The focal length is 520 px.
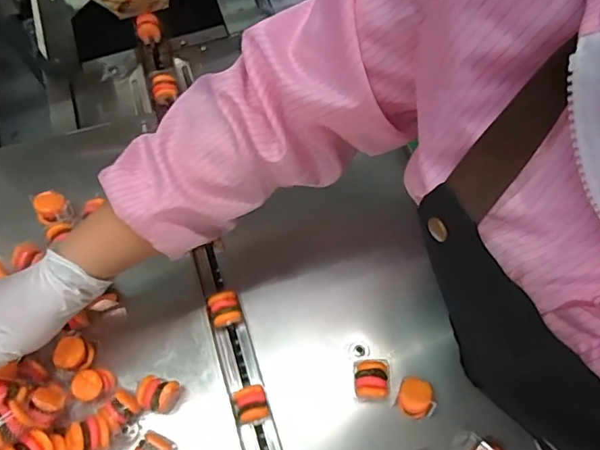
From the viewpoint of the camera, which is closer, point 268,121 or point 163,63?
point 268,121

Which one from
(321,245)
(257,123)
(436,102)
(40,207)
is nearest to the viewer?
(436,102)

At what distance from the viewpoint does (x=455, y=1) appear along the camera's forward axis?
24.1 cm

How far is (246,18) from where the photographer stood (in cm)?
89.4

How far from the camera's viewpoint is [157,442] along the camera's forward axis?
456 millimetres

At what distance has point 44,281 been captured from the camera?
1.311 ft

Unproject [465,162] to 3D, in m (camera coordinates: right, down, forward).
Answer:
(0.084, -0.031, 0.260)

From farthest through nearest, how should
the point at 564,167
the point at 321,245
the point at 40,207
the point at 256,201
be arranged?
the point at 321,245
the point at 40,207
the point at 256,201
the point at 564,167

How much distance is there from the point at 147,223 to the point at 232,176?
0.238 ft

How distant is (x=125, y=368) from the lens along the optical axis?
0.51 m

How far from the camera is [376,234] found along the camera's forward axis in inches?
25.06

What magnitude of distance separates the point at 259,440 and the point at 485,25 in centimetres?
42.4

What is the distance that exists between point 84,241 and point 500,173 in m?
0.31

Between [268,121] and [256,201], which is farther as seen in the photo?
[256,201]

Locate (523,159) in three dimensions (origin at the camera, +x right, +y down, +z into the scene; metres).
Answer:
(0.110, -0.032, 0.250)

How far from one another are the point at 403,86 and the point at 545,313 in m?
0.16

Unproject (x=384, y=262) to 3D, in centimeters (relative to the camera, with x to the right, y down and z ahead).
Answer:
(8.9, 4.0, 53.6)

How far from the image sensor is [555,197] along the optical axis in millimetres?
252

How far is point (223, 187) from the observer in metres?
0.40

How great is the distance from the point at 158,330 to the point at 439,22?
1.325 feet

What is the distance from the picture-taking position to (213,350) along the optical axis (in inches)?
21.03

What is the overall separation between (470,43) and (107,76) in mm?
579

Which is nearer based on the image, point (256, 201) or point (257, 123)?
point (257, 123)
